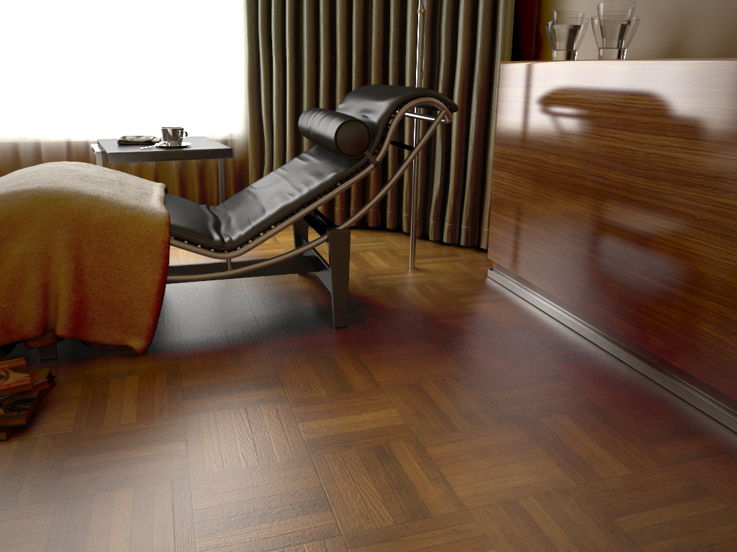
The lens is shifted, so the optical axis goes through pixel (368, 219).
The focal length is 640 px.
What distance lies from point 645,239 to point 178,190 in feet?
8.72

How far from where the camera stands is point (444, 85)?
3057 mm

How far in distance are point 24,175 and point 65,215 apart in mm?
353

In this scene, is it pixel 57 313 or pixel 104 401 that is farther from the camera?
pixel 57 313

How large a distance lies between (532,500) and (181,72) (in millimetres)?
3010

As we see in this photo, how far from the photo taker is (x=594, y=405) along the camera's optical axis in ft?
5.50

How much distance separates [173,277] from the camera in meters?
1.96

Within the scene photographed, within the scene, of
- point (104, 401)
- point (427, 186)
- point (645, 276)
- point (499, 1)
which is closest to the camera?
point (104, 401)

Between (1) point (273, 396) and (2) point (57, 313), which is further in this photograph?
(2) point (57, 313)

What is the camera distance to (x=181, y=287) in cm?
252

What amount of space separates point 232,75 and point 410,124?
3.66 ft

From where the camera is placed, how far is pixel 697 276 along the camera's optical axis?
5.36 ft

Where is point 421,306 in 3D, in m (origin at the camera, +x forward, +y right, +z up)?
(2.36, 0.20, -0.33)

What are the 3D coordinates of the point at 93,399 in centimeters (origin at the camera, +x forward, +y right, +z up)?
(166, -72, -47)

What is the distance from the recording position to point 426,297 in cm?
245

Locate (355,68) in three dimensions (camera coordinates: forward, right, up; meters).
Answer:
(3.28, -0.07, 0.78)

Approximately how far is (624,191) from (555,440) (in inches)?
30.4

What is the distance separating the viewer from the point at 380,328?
2.16m

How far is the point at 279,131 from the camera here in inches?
139

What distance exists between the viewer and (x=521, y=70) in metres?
2.37

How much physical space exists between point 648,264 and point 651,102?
45 cm

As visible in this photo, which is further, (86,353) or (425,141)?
(425,141)

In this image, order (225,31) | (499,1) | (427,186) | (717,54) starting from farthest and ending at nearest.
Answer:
(225,31) > (427,186) > (499,1) > (717,54)
